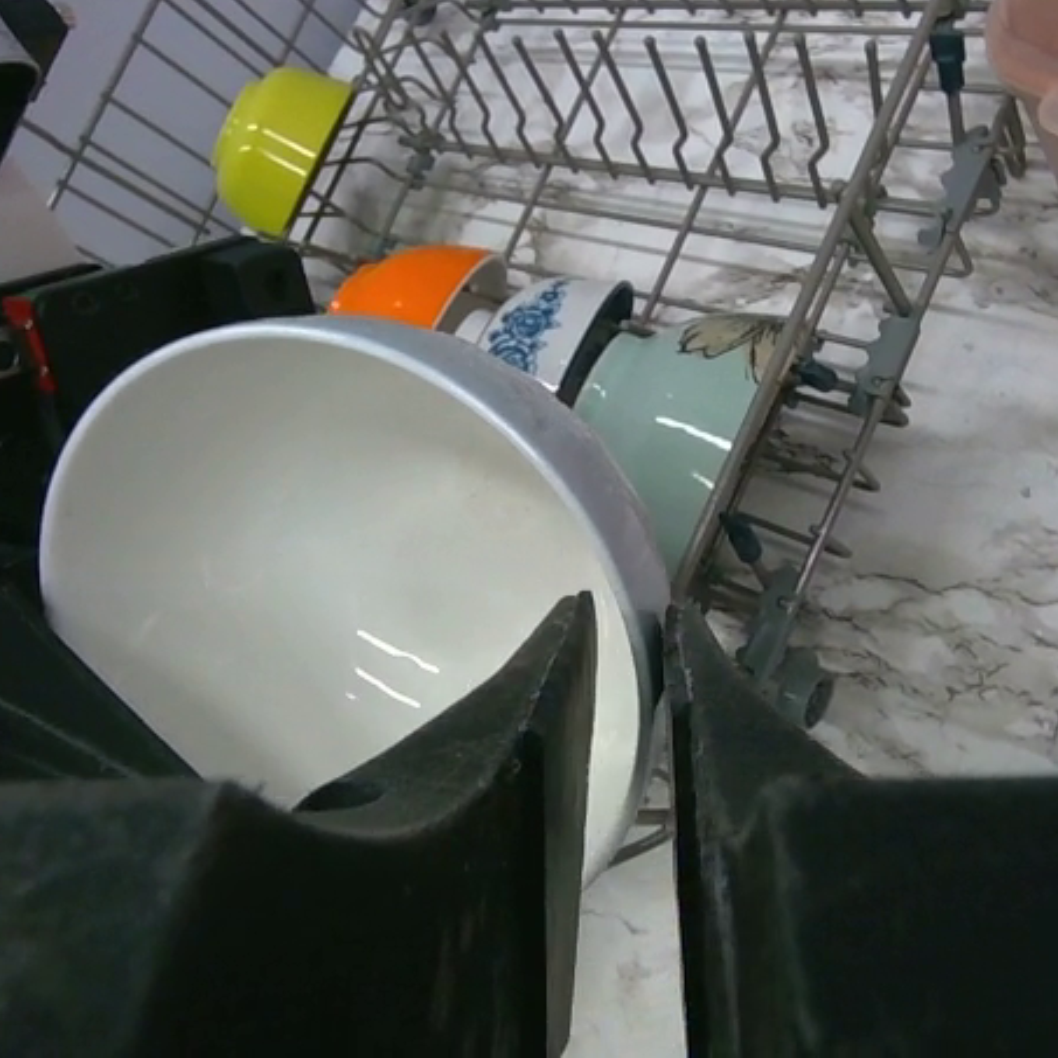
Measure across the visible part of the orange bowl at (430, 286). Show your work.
Physical size ≈ 7.6 cm
Opposite edges: (339, 288), (505, 288)
Size in pixels = 505 - 339 = 166 px
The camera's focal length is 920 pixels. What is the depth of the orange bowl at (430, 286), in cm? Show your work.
Distance from the camera = focal length * physical size / size in pixels = 920 * 7.6 / 166 = 42.1 cm
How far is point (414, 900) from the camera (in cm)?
5.6
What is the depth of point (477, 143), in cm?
60.8
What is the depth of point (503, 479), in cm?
17.5
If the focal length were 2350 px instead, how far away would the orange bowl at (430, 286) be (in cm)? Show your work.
Distance from the camera = focal length * physical size / size in pixels = 2350 * 7.6 / 166 = 107.6 cm
